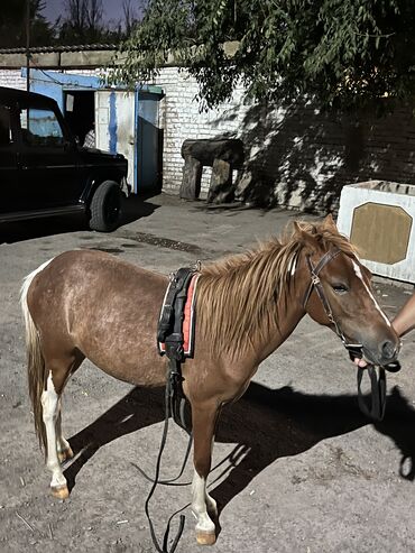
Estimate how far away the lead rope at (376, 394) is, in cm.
263.9
